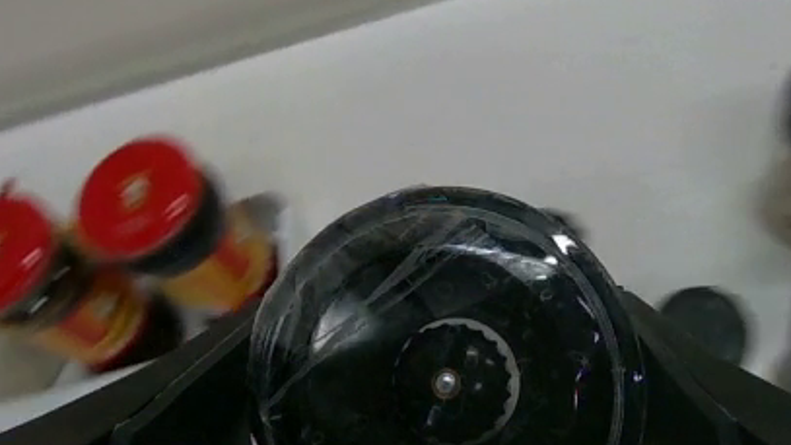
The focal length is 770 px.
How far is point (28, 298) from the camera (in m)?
0.37
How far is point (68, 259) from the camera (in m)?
0.39
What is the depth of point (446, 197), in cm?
11.8
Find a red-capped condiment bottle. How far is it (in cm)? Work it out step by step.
Position in the image: (152, 216)
Edge pixels: (137, 271), (219, 191)
Size in the image = √((219 − 137)² + (271 − 191)²) = 115 px
Real size ≈ 5.5 cm
Distance from the camera = focal length × real size / size in the image = 770 × 5.5 / 115 = 36.8 cm
